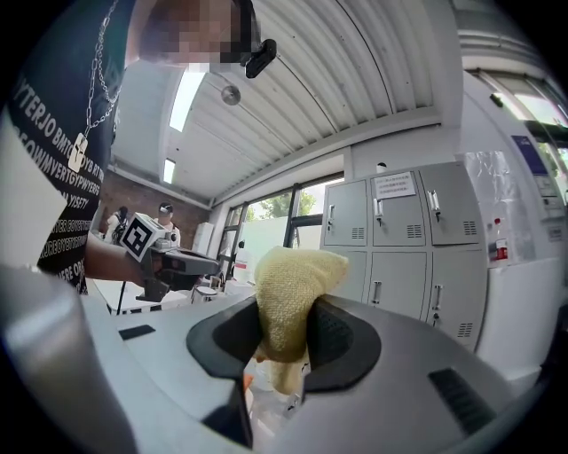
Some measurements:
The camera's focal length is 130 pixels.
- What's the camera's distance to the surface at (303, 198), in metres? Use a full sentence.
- The surface at (303, 198) sits 2.22 meters from the camera.
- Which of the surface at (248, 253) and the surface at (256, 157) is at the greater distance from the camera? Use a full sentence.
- Looking at the surface at (248, 253) and the surface at (256, 157), the one further back is the surface at (256, 157).
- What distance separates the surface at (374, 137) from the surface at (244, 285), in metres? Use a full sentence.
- The surface at (374, 137) and the surface at (244, 285) sit about 2.49 meters from each other.
